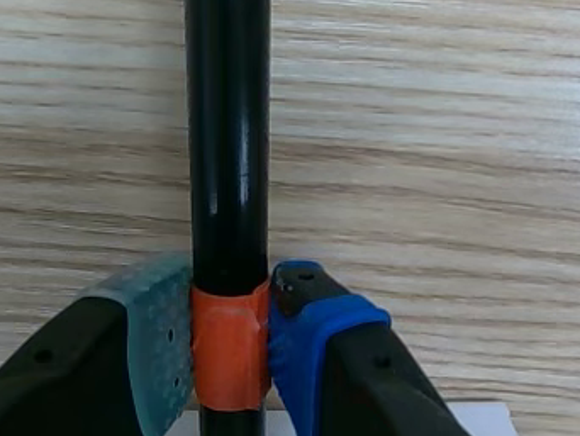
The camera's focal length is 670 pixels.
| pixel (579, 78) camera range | 0.117 m |
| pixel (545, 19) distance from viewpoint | 0.112 m |
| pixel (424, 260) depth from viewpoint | 0.131 m |
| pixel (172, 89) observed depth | 0.108 m |
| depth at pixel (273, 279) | 0.113 m |
